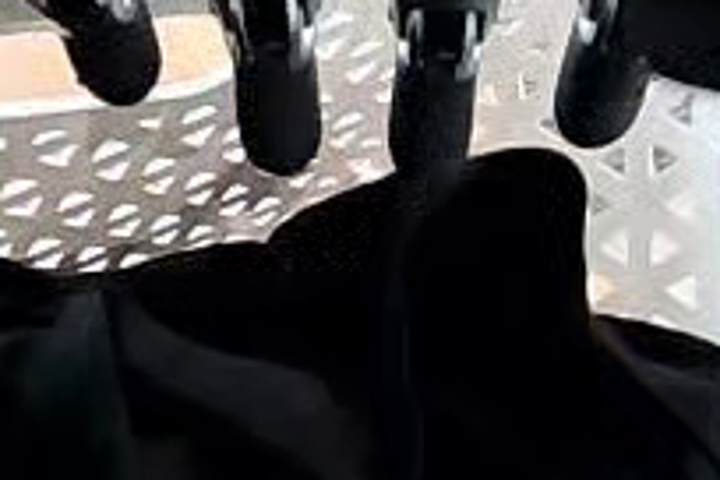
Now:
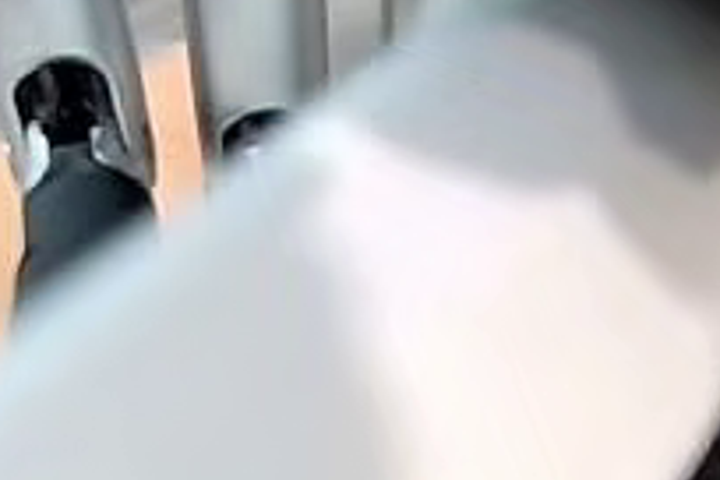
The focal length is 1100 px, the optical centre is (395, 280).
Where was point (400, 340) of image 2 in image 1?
moved
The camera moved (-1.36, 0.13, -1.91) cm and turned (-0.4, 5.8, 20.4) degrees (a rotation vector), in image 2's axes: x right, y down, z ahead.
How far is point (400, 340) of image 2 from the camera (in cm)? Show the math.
Match in image 1: it moved, so can't triangulate
Depth by eye ~ 6.1 cm
